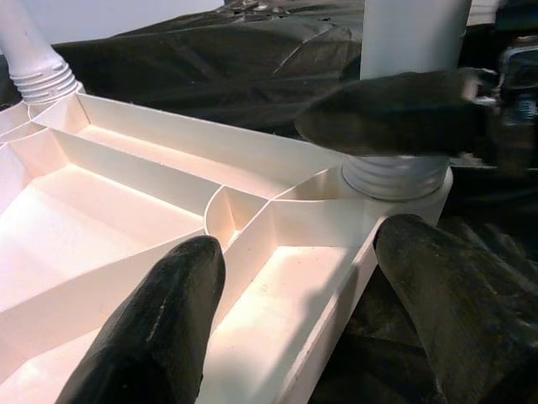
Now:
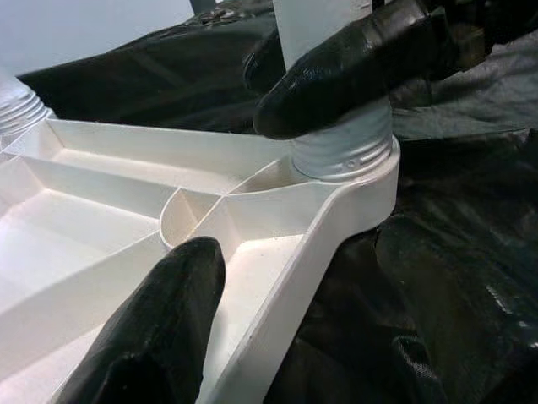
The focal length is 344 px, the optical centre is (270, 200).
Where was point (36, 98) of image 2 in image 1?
[69, 70]
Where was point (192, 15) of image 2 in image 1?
[223, 4]
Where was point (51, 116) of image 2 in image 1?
[81, 90]
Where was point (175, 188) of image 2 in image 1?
[218, 185]
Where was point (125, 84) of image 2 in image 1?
[158, 69]
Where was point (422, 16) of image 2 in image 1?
moved
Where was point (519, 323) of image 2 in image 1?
on the gripper
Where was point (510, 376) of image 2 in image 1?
on the gripper
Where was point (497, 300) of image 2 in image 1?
on the gripper
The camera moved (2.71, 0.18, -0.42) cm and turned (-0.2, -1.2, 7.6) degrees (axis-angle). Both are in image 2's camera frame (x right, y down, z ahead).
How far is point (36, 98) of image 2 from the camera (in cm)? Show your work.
Same point in image 1: (69, 70)
Lens distortion: small
With the camera's turn undone = (69, 70) rotated by (0.2, 1.2, -7.6) degrees = (63, 97)
Disparity in x = 63 − 36 = 27 px
Pixels from centre = 63 − 270 = -207 px
Depth = (focal length × move right − pixels from centre × move ahead) / disparity = (344 × 2.71 − (-207) × (-0.42)) / 27 = (932.24 − 86.94) / 27 = 845.3 / 27 = 31.3 cm
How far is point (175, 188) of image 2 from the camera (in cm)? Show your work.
Same point in image 1: (218, 185)
Lens distortion: small
With the camera's turn undone = (218, 185) rotated by (0.2, 1.2, -7.6) degrees = (224, 190)
Disparity in x = 224 − 175 = 49 px
Pixels from centre = 224 − 270 = -46 px
Depth = (focal length × move right − pixels from centre × move ahead) / disparity = (344 × 2.71 − (-46) × (-0.42)) / 49 = (932.24 − 19.32) / 49 = 912.92 / 49 = 18.6 cm
